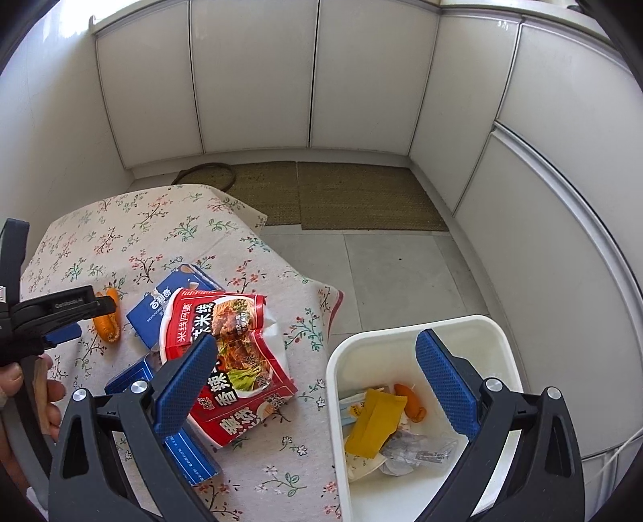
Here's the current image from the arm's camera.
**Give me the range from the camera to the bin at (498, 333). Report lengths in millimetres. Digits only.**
228

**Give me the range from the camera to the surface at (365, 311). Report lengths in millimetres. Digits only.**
539

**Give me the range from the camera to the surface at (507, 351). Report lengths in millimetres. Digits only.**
214

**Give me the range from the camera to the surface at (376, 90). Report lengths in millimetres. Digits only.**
667

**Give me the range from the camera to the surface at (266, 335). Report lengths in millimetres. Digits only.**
171

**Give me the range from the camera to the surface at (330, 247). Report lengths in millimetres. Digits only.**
651

